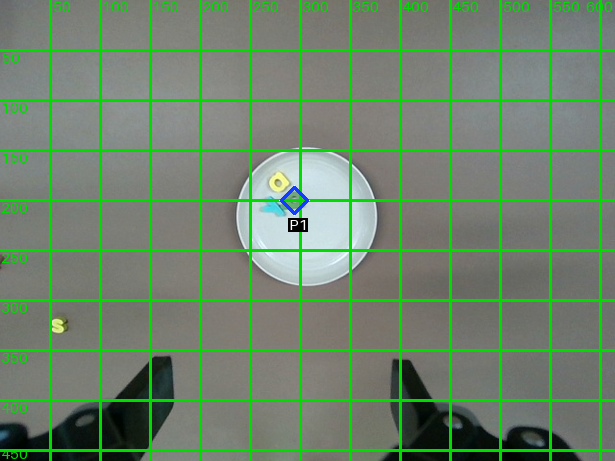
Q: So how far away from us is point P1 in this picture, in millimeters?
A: 539 millimetres.
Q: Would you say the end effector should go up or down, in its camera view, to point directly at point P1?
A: Up.
